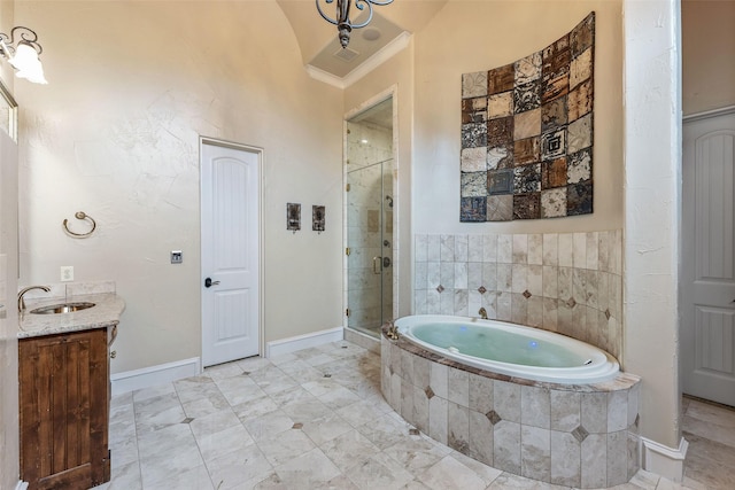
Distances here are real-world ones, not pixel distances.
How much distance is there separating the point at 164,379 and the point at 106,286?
96 centimetres

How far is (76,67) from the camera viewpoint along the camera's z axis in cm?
242

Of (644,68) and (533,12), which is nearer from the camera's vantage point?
(644,68)

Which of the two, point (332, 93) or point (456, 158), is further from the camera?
point (332, 93)

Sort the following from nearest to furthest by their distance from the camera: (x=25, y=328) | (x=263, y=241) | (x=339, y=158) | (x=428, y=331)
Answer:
(x=25, y=328), (x=428, y=331), (x=263, y=241), (x=339, y=158)

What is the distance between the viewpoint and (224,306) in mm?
3203

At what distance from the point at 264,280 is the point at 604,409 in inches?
117

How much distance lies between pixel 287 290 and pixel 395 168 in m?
1.84

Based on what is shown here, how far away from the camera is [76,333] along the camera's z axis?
1.55 meters

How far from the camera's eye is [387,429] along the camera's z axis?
6.89ft

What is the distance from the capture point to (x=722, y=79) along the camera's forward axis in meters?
2.34

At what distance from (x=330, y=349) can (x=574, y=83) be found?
341 centimetres

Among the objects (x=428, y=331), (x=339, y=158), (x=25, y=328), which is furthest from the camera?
(x=339, y=158)

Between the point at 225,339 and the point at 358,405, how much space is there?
5.39 feet

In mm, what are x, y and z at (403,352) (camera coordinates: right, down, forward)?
(262, 782, 2252)

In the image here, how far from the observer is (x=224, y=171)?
3174mm

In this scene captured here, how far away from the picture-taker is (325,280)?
3865mm

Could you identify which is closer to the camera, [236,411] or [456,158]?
[236,411]

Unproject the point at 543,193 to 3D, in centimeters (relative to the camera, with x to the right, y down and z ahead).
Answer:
(145, -43, 256)

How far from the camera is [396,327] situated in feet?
8.63

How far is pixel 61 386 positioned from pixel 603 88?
3.59 m

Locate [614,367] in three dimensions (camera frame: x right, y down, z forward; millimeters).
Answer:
(1434, 712, 1802)

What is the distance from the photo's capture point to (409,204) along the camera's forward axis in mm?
3262
